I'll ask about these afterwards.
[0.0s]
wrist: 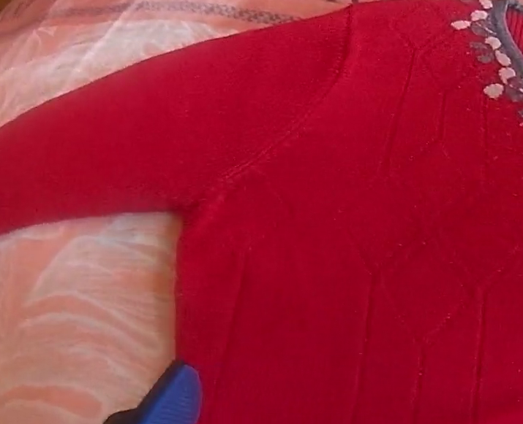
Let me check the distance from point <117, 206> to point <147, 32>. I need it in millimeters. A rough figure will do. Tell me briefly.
Just about 172 millimeters.

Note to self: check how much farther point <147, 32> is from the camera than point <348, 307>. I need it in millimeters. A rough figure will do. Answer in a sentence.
Point <147, 32> is 156 millimeters farther back.

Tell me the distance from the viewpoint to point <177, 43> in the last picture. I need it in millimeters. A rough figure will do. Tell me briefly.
325 millimeters, roughly.

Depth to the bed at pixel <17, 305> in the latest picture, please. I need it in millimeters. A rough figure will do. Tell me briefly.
233 millimeters, roughly.

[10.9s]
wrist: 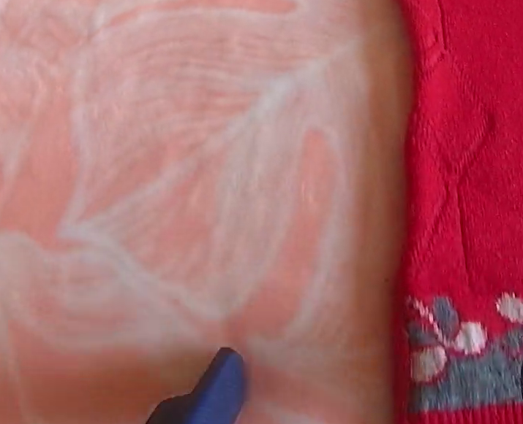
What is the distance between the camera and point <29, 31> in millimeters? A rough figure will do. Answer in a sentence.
The depth is 153 millimeters.

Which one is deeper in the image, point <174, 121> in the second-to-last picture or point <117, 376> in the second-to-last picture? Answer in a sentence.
Point <174, 121> in the second-to-last picture is deeper.

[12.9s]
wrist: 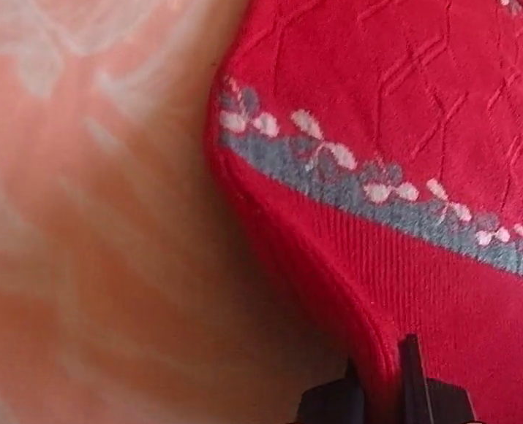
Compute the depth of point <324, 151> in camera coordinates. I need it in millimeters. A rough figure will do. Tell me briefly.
179 millimeters or so.

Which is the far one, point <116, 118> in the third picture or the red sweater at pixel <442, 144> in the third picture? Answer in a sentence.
The red sweater at pixel <442, 144> in the third picture is the more distant one.

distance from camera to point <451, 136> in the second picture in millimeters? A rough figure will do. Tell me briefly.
Maybe 143 millimeters.

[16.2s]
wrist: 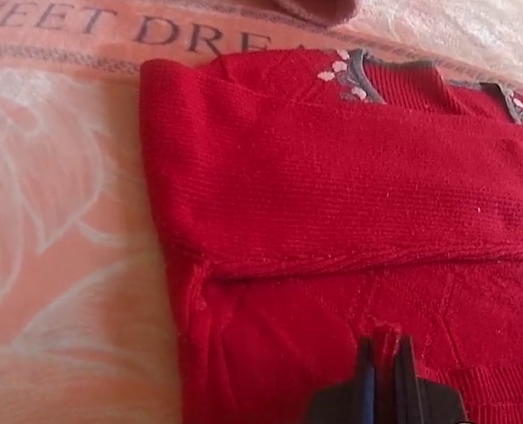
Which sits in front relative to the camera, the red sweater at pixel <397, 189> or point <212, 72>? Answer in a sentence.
The closer one is the red sweater at pixel <397, 189>.

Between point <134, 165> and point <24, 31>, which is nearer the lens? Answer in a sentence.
Point <134, 165> is nearer.

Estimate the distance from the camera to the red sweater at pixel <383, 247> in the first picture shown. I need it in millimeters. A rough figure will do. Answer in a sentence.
It's 199 millimeters away.

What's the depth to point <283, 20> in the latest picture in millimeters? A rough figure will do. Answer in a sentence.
I'd say 374 millimeters.

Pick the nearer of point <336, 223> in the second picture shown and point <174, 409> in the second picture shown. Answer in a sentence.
Point <174, 409> in the second picture shown is closest.

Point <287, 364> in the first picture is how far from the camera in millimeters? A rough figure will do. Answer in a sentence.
The camera is 181 millimeters from point <287, 364> in the first picture.

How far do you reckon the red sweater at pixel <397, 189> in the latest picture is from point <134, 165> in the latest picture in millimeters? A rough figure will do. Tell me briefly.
Close to 151 millimeters.

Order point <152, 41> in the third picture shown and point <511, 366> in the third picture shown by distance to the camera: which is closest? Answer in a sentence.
I'd say point <152, 41> in the third picture shown.

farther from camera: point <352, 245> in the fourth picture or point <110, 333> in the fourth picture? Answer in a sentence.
Point <352, 245> in the fourth picture is further.

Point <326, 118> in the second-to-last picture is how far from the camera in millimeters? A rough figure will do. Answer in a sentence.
It's roughly 184 millimeters from the lens.

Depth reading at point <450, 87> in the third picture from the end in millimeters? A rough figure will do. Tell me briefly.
About 150 millimeters from the camera.

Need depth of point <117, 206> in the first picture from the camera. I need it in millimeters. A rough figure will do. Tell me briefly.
250 millimeters or so.

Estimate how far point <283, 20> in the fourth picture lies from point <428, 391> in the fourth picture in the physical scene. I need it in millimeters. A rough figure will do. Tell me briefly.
Around 355 millimeters, point to point.

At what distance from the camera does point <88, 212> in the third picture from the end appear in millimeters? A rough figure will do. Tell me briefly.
131 millimeters.

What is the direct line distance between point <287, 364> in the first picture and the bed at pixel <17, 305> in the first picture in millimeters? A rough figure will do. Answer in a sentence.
It comes to 165 millimeters.

